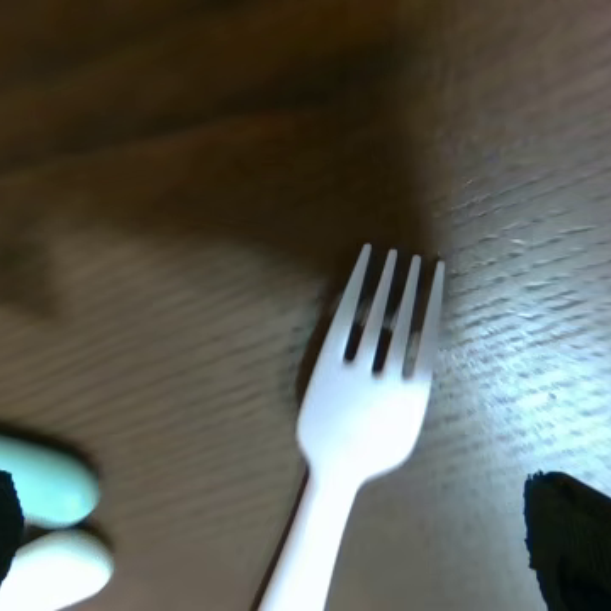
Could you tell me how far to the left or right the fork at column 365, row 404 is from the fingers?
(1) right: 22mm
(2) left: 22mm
1
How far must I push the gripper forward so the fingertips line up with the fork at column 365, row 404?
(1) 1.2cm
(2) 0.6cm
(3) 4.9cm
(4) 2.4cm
4
